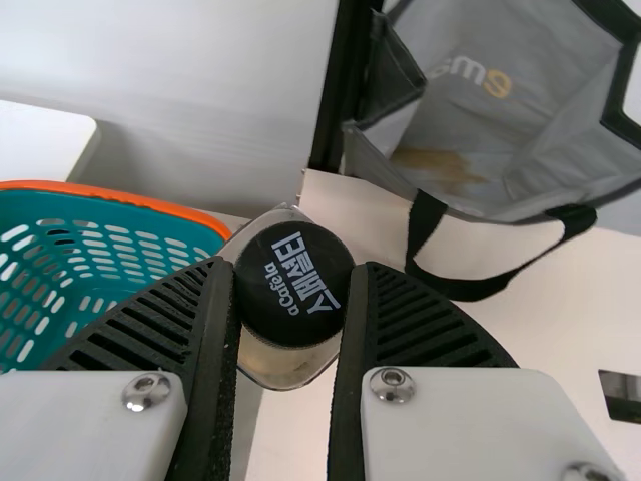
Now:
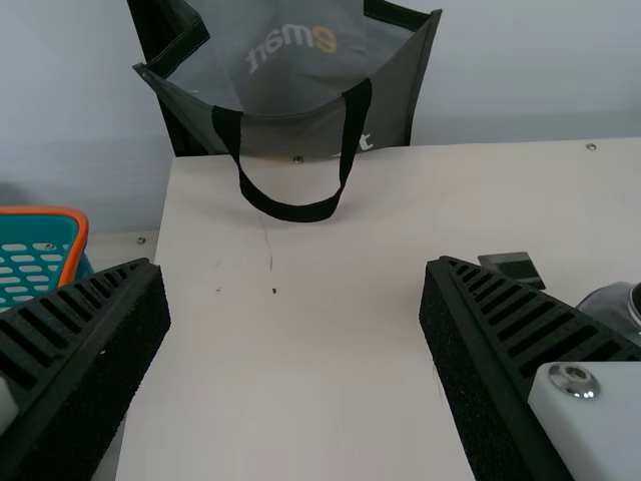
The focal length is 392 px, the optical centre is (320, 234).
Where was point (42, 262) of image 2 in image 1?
[167, 252]
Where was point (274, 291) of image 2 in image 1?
hidden
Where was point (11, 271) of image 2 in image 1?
[135, 250]
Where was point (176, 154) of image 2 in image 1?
[310, 166]
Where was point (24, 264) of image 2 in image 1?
[150, 249]
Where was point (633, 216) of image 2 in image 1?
out of view
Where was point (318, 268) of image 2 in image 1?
hidden
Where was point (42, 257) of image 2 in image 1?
[169, 249]
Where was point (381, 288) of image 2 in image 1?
hidden
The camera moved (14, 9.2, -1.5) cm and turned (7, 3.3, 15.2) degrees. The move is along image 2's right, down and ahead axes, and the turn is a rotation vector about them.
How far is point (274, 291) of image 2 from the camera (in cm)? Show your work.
In image 1: hidden, so can't triangulate
Estimated depth: about 40.7 cm
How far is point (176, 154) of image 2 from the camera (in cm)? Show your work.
In image 1: (310, 166)
Lens distortion: small
Corrected for the turn = (310, 166) rotated by (-7, -3.3, -15.2) degrees = (277, 222)
Shift in x = 277 - 176 = 101 px
Pixels from centre = 277 - 320 = -43 px
Depth = (focal length * move right - pixels from centre * move ahead) / shift = (392 * 14 - (-43) * (-1.5)) / 101 = (5488 - 64.5) / 101 = 5423.5 / 101 = 53.7 cm
